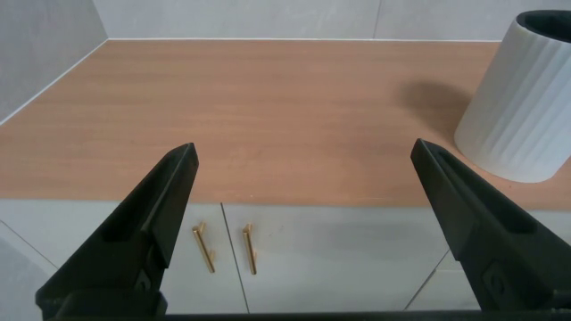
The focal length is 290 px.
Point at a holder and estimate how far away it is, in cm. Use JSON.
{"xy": [526, 98], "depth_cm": 33.9}
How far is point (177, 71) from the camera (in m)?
0.646
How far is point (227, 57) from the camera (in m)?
0.701
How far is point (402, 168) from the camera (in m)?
0.416
